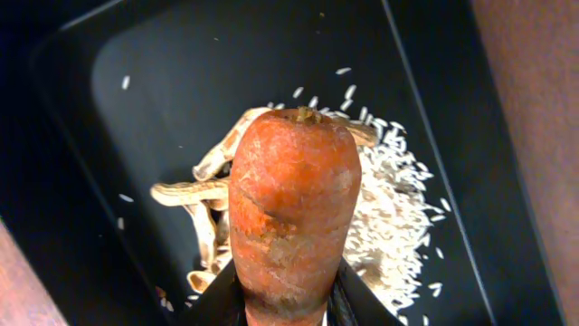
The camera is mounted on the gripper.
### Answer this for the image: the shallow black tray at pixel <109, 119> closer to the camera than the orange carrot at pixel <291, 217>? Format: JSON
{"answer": false}

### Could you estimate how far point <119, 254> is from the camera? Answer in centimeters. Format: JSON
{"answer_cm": 15.3}

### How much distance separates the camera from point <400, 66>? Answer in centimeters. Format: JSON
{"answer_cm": 14.0}

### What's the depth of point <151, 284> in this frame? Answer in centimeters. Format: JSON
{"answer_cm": 16.1}

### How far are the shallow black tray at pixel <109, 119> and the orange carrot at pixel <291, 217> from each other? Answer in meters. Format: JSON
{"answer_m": 0.126}

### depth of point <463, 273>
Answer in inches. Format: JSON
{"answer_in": 6.3}

